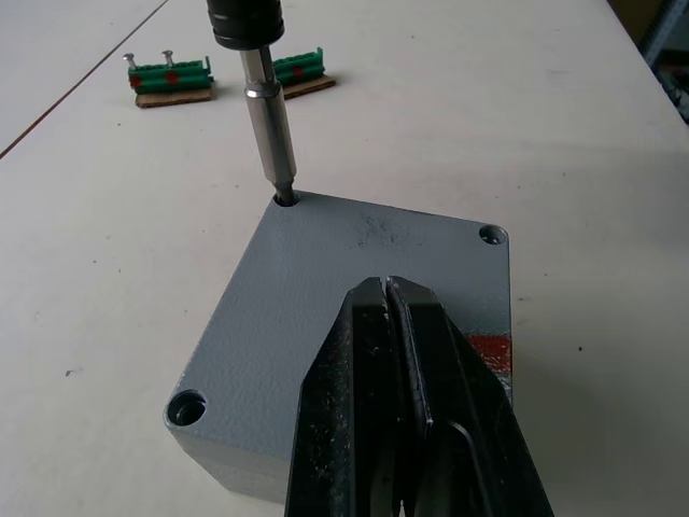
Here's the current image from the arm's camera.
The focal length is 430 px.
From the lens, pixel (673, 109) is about 268 mm away.
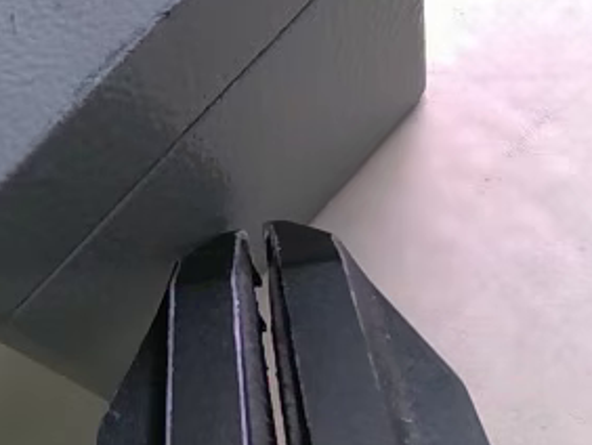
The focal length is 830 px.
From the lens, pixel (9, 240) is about 74 mm away.
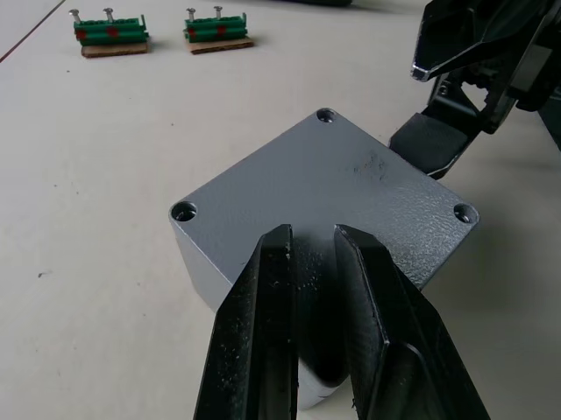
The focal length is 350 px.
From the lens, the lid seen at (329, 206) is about 117 mm away.
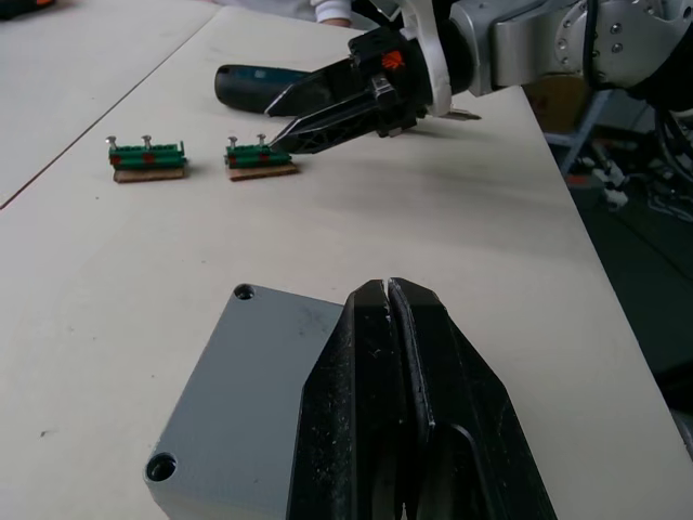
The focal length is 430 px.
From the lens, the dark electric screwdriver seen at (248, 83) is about 347 mm away.
